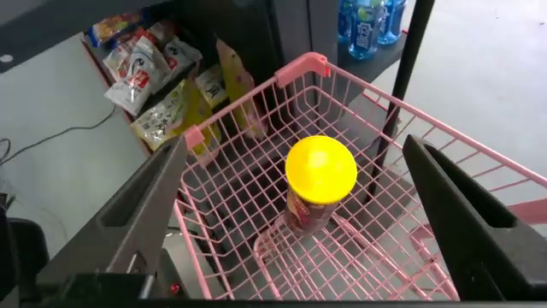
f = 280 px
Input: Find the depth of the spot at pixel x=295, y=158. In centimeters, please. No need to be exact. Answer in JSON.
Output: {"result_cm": 28}
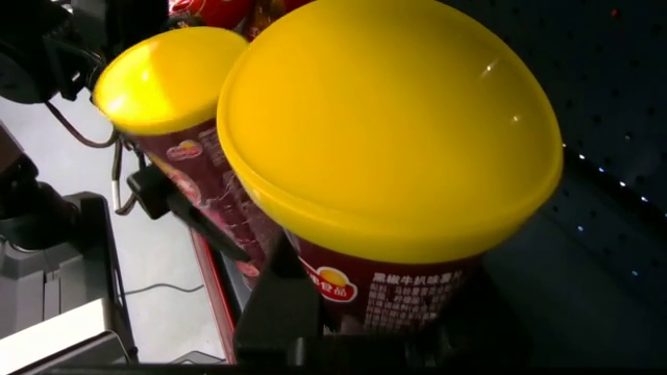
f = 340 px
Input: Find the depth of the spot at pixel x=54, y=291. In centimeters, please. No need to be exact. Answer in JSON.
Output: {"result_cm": 47}
